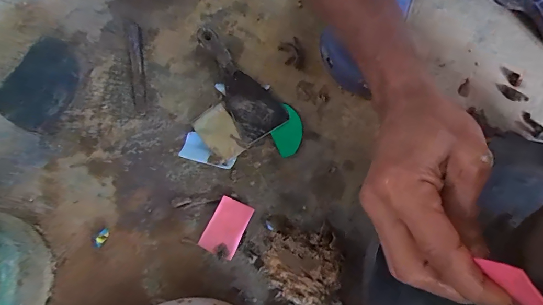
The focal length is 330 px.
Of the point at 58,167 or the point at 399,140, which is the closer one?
the point at 399,140

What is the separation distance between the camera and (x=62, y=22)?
536mm

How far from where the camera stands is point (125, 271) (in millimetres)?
442

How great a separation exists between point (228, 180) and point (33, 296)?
245 millimetres

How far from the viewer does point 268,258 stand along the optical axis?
1.432 feet

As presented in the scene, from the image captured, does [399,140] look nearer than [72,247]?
Yes

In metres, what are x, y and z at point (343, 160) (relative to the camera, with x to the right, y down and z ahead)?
(0.102, 0.011, 0.463)

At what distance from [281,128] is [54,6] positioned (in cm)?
40.5

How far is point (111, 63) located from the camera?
515mm

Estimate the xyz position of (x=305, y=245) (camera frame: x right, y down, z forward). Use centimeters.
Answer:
(4.2, 11.4, 41.3)

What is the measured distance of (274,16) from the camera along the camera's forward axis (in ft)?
1.70

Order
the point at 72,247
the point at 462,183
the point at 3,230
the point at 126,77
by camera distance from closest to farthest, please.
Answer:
the point at 462,183
the point at 3,230
the point at 72,247
the point at 126,77

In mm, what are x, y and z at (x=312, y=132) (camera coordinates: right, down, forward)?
(59, -29, 474)

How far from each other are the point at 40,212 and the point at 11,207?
36mm

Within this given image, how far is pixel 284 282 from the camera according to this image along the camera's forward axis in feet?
1.40

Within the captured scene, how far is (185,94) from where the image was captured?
0.50 meters

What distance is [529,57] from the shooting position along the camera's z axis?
481 mm

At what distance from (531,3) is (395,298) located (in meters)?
0.47

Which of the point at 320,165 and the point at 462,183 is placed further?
the point at 320,165

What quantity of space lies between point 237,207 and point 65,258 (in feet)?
0.74

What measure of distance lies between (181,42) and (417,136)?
41.4 centimetres

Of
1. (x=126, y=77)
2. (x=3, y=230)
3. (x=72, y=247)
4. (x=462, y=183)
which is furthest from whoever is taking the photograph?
(x=126, y=77)

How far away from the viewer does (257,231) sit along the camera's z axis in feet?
1.46
